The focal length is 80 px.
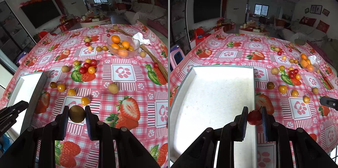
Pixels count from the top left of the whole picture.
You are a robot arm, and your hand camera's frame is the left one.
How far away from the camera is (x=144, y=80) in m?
0.180

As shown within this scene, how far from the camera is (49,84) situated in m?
0.246

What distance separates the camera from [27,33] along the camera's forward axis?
4.326 feet

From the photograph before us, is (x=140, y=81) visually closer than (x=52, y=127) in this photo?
No

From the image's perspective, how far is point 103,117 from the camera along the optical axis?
0.165 m

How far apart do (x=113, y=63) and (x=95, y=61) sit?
5.8 centimetres

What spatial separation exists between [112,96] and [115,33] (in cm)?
39.3

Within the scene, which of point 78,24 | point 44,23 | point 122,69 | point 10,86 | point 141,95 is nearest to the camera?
point 141,95

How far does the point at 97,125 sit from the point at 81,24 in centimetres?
200.5

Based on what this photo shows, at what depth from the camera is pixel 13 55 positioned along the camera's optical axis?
1.129 meters

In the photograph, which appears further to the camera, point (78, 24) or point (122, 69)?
point (78, 24)

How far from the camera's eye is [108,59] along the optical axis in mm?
258

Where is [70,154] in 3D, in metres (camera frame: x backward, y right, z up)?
(-0.129, -0.027, -0.162)

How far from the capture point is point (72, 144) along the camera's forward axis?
0.143 metres

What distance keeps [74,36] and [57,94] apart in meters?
0.425

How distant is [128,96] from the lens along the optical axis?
173 mm

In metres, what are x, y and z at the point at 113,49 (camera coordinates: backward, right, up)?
(-0.218, 0.093, 0.108)

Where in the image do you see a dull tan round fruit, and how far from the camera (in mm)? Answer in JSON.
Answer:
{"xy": [113, 88], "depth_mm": 177}
